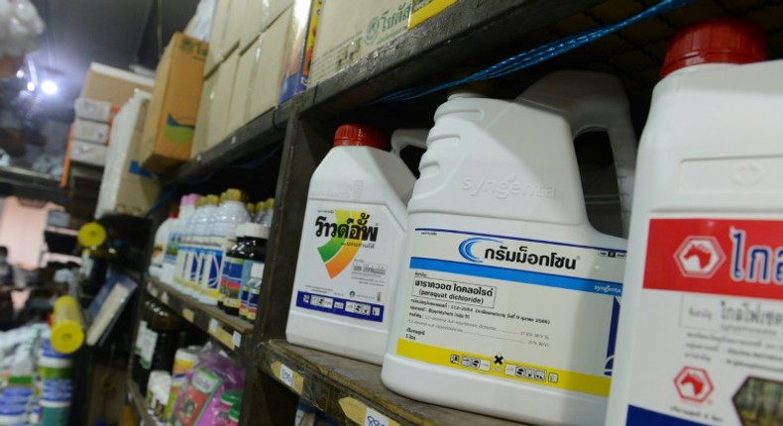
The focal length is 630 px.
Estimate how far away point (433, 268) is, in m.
0.555
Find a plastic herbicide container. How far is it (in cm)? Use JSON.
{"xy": [351, 248], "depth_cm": 70.7}
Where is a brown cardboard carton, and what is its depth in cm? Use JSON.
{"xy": [173, 105], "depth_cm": 138.6}
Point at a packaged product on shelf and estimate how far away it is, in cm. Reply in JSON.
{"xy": [512, 256], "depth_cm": 53.2}
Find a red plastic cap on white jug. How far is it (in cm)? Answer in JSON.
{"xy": [715, 45], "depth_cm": 43.3}
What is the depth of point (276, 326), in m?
0.795
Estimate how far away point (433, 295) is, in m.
0.551
